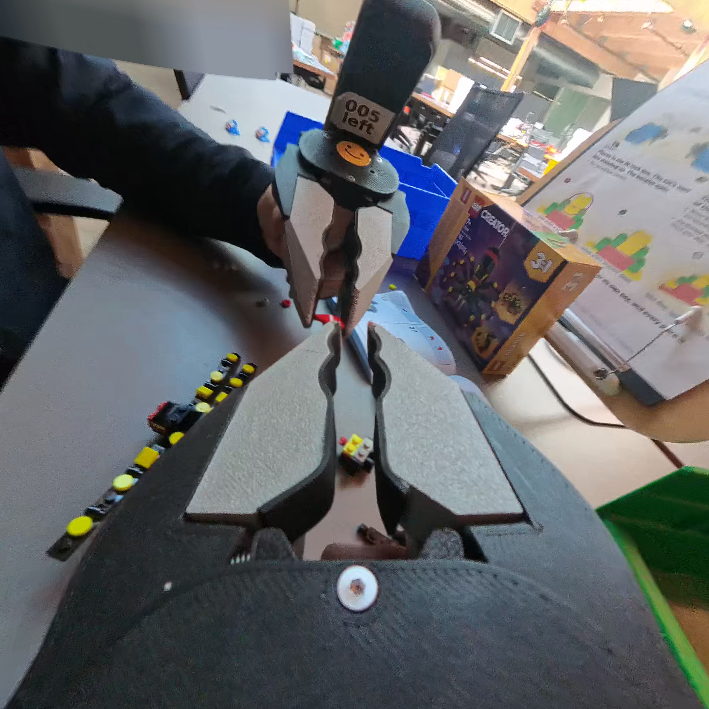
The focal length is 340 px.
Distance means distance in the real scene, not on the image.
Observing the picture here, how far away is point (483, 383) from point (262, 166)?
1.028 feet

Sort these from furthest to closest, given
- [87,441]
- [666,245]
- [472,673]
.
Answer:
[666,245], [87,441], [472,673]

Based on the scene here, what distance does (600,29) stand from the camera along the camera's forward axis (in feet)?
16.281

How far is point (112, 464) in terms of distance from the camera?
190mm

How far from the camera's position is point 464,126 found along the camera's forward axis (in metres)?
1.581

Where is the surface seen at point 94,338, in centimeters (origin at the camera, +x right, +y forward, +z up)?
(-18.7, 24.4, 1.1)

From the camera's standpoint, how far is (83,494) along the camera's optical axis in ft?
0.572

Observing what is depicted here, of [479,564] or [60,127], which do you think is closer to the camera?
[479,564]

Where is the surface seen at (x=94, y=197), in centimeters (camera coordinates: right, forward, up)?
(-35.5, 46.3, 21.4)

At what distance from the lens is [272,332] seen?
0.310 meters

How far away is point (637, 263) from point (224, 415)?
0.411 metres

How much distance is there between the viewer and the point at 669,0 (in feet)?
13.685

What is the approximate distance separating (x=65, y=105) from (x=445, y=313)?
0.438 meters

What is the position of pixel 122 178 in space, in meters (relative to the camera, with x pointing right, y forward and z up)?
(-0.244, 0.358, 0.186)

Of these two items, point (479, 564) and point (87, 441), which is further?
point (87, 441)

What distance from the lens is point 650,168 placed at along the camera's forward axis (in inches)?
13.95

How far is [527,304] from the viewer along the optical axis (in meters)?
0.315

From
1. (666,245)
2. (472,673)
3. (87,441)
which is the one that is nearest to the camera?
(472,673)

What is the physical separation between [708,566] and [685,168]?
0.359 m

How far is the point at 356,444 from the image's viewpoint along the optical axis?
234 millimetres

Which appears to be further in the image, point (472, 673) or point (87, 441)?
point (87, 441)

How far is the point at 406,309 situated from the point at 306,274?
24.0cm

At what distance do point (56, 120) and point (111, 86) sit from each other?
61 millimetres
